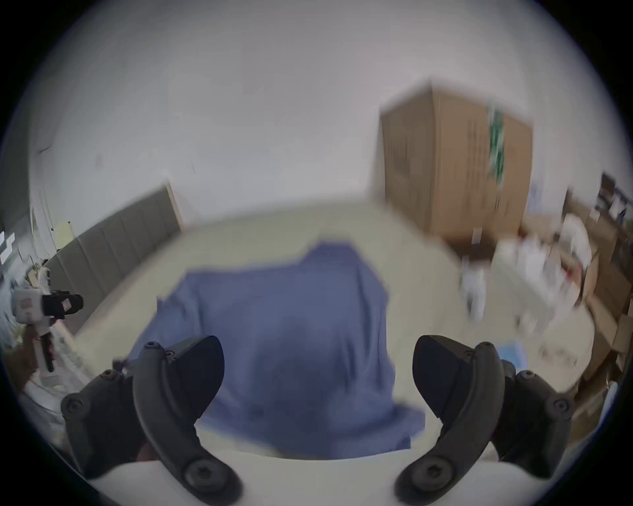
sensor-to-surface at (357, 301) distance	0.407 metres.
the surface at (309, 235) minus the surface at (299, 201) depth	-0.405 metres.
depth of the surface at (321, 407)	0.222 metres.
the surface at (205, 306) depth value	0.448 metres.
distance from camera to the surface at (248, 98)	0.807 metres.
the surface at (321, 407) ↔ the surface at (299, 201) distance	1.097 metres.
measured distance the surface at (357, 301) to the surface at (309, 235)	0.408 metres.
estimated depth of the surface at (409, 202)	0.712 metres.
